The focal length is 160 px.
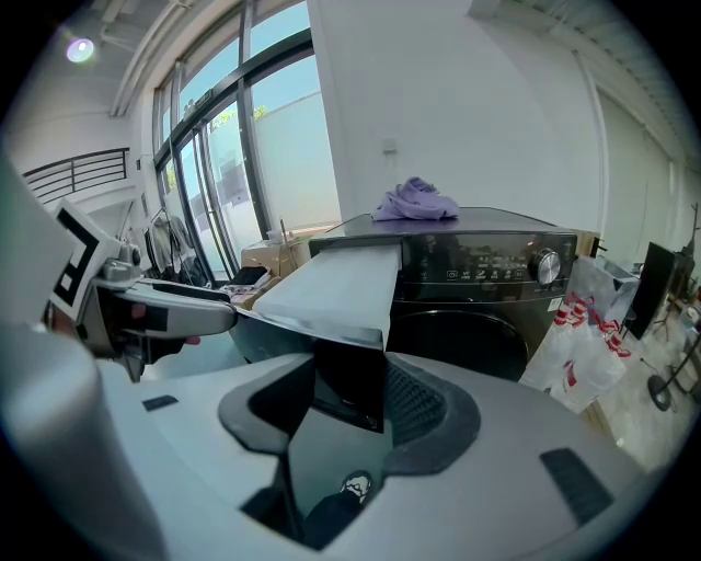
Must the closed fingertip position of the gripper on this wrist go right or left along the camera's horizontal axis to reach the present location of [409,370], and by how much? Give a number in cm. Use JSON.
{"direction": "right", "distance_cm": 3.3}

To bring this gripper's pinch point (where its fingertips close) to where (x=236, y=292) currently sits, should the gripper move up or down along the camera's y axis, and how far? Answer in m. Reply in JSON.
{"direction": "down", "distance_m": 0.069}

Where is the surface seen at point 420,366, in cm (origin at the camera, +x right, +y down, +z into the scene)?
(3.1, 4.1, 6.5)

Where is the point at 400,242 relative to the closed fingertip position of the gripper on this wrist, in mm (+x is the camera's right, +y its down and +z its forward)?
(94, -110, 175)

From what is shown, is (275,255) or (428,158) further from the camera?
(275,255)

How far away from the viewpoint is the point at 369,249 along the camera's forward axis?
12.13 inches

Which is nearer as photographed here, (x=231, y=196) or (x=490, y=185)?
(x=490, y=185)

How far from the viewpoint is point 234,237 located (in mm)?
1809

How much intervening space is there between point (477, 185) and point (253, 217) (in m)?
2.025

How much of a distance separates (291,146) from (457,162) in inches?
52.28

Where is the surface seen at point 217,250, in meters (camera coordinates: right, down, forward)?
(-1.837, -0.336, 1.897)

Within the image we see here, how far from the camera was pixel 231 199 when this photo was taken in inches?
62.31

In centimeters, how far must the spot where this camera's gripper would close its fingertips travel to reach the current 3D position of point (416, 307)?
24.6

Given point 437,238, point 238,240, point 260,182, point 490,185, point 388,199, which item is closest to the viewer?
point 437,238

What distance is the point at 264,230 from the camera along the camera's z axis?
5.286ft

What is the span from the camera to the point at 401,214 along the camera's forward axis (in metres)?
0.422

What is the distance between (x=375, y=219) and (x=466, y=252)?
0.273 m

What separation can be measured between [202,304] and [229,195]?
217.1 centimetres

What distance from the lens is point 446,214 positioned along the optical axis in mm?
340

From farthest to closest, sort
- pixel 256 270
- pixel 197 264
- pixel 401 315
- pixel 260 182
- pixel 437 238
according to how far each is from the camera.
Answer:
pixel 197 264
pixel 260 182
pixel 256 270
pixel 401 315
pixel 437 238

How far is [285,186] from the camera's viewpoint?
1.385 metres

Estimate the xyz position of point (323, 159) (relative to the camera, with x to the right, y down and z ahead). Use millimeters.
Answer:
(-225, -955, 1194)

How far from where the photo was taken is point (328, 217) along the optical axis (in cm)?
140.1

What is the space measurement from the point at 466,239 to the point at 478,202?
950mm

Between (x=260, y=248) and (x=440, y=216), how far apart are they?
1315mm

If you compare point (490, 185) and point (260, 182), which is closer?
point (490, 185)

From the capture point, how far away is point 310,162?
1.231 meters
